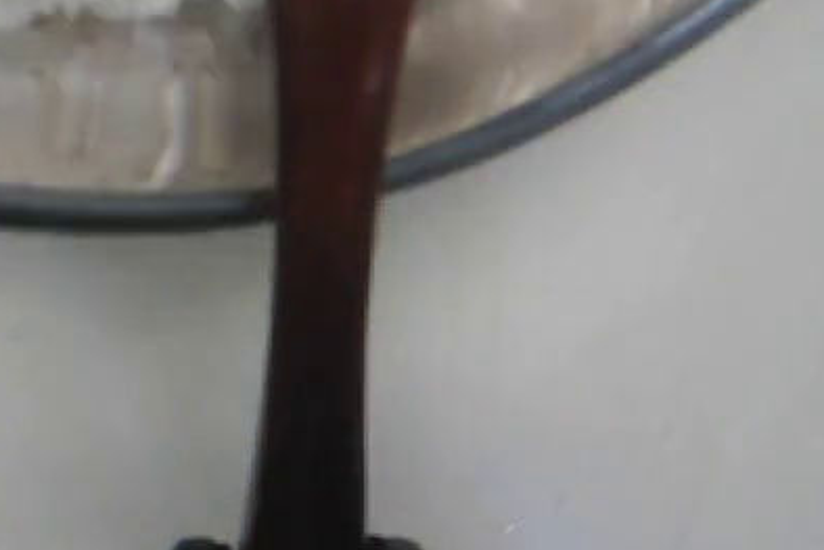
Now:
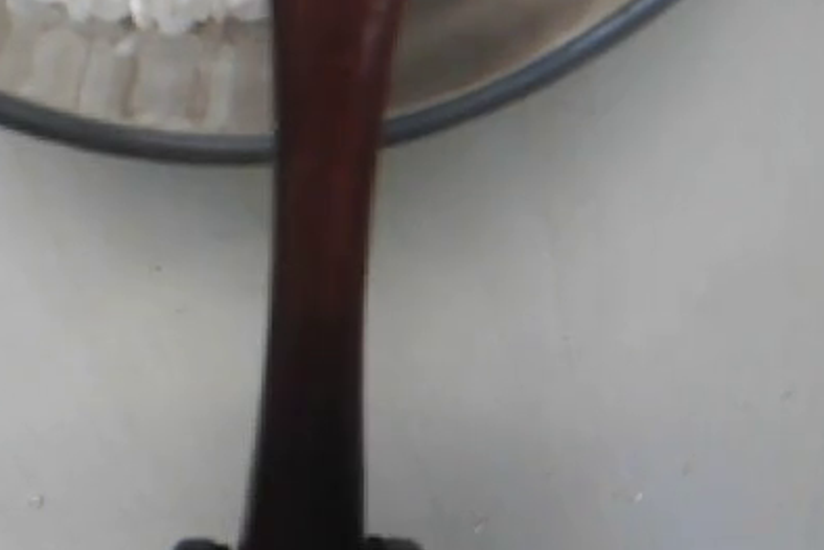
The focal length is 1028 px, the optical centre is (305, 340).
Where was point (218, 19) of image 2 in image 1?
[70, 14]
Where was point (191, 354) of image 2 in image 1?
[23, 378]
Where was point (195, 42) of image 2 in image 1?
[37, 41]
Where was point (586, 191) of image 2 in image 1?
[490, 217]
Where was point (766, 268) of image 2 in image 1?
[661, 305]
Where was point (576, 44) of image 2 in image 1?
[543, 105]
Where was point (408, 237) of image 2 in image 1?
hidden
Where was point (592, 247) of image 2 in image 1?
[489, 276]
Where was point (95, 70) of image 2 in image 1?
out of view
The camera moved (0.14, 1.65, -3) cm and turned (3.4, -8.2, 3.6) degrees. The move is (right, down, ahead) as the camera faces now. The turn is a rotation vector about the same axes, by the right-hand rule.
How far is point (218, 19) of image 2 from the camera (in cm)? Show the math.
Match in image 1: (70, 14)
Lens distortion: small
Corrected for the turn = (70, 14) rotated by (-3.4, 8.2, -3.6) degrees = (206, 97)
Shift in y = 97 - 19 = 78 px
Pixels from centre = 97 - 340 = -243 px
Depth = (focal length * move down - pixels from centre * move ahead) / shift = (1028 * 1.65 - (-243) * (-3)) / 78 = (1696.2 - 729) / 78 = 967.2 / 78 = 12.4 cm
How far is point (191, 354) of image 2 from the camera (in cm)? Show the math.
Match in image 1: (23, 378)
Lens distortion: small
Corrected for the turn = (23, 378) rotated by (-3.4, 8.2, -3.6) degrees = (180, 450)
Shift in y = 450 - 354 = 96 px
Pixels from centre = 450 - 340 = 110 px
Depth = (focal length * move down - pixels from centre * move ahead) / shift = (1028 * 1.65 - 110 * (-3)) / 96 = (1696.2 - (-330)) / 96 = 2026.2 / 96 = 21.1 cm
